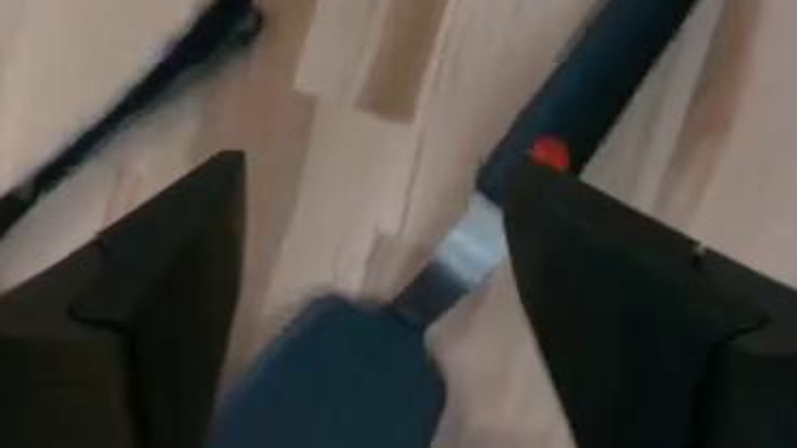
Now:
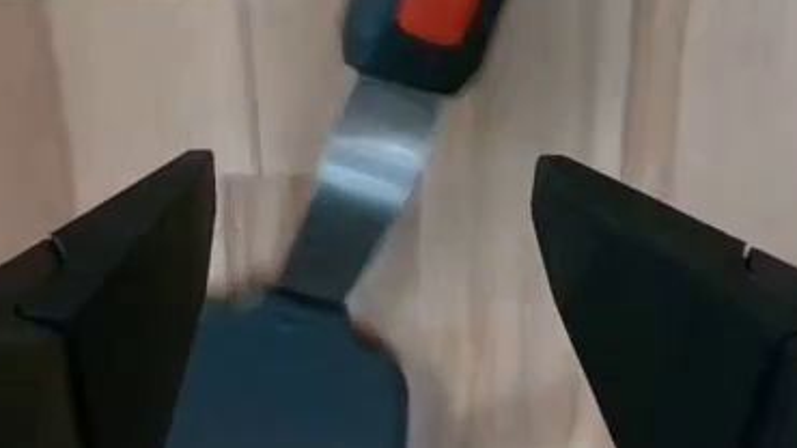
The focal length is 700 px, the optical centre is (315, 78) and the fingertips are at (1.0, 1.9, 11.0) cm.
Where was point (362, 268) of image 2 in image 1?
[443, 312]
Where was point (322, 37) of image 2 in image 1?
[462, 171]
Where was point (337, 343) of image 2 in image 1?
[411, 352]
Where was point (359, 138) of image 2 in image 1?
[465, 237]
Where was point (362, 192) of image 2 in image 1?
[456, 270]
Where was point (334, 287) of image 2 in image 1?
[420, 319]
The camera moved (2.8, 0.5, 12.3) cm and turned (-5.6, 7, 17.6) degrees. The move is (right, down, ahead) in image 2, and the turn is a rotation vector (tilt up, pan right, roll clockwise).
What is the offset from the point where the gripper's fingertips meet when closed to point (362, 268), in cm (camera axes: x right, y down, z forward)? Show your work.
Same point in image 1: (443, 312)
Lens distortion: small
Corrected for the turn = (443, 312) rotated by (5.6, -7, -17.6) degrees = (407, 201)
Disparity in y = 201 - 268 = -67 px
Pixels from centre = 201 - 78 = 123 px
Depth = (focal length * move down - pixels from centre * move ahead) / disparity = (700 * 0.5 - 123 * 12.3) / (-67) = (350 - 1512.9) / (-67) = -1162.9 / (-67) = 17.4 cm
Right of the camera = (x - centre x) * depth / focal length = (362 - 315) * 17.4 / 700 = 1.2 cm
Down from the camera = (y - centre y) * depth / focal length = (268 - 78) * 17.4 / 700 = 4.7 cm
From the fingertips = (right, down, depth) - fingertips = (1.2, 4.7, 17.4) - (1.0, 1.9, 11.0) = (0.2, 2.8, 6.4) cm
Between the fingers? no
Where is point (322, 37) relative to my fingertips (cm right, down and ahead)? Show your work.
Same point in image 1: (462, 171)
Lens distortion: small
Corrected for the turn = (462, 171) rotated by (5.6, -7, -17.6) degrees = (385, 67)
Disparity in x = 385 - 322 = 63 px
Pixels from centre = 385 - 315 = 70 px
Depth = (focal length * move right - pixels from centre * move ahead) / disparity = (700 * 2.8 - 70 * 12.3) / 63 = (1960 - 861) / 63 = 1099 / 63 = 17.4 cm
Right of the camera = (x - centre x) * depth / focal length = (322 - 315) * 17.4 / 700 = 0.2 cm
Down from the camera = (y - centre y) * depth / focal length = (37 - 78) * 17.4 / 700 = -1.0 cm
From the fingertips = (right, down, depth) - fingertips = (0.2, -1.0, 17.4) - (1.0, 1.9, 11.0) = (-0.8, -2.9, 6.4) cm
Between the fingers? no
